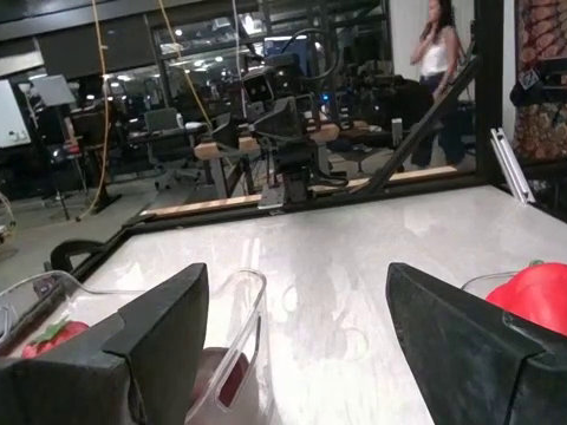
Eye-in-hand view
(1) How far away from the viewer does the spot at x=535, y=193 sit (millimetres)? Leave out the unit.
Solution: 669
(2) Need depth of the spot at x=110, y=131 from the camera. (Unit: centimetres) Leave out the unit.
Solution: 430.3
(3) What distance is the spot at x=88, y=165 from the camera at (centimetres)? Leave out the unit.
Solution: 459.5
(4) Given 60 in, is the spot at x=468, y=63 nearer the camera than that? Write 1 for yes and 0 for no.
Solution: 1
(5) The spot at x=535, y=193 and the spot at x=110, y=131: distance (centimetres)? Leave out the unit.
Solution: 446.2
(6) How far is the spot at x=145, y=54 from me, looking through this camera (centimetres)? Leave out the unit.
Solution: 416.5
